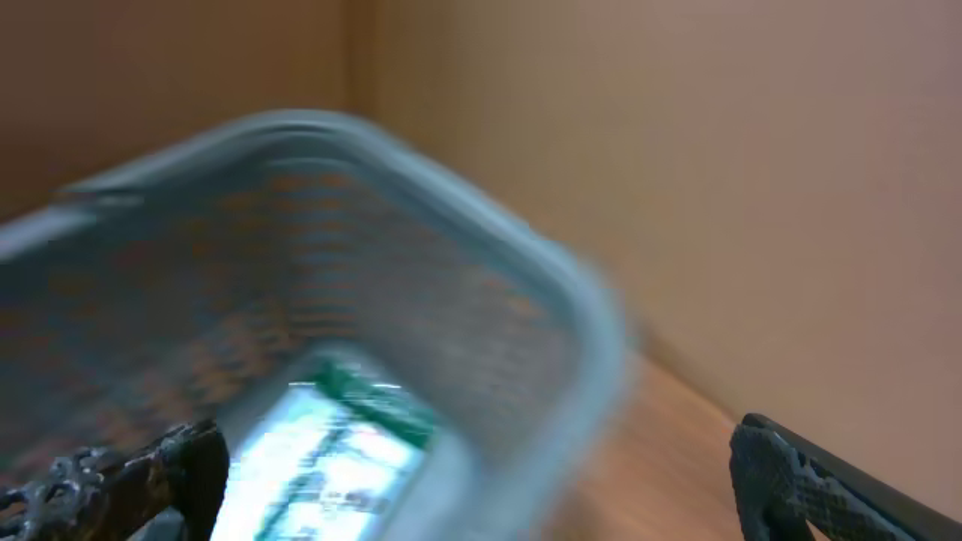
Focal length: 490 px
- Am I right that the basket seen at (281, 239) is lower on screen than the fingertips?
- No.
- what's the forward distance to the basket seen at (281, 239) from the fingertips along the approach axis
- 31.2 centimeters.
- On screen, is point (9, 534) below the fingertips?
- Yes.
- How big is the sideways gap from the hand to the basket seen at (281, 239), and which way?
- 17.1 centimeters to the left.
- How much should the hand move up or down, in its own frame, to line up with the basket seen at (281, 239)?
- 8.6 centimeters down.
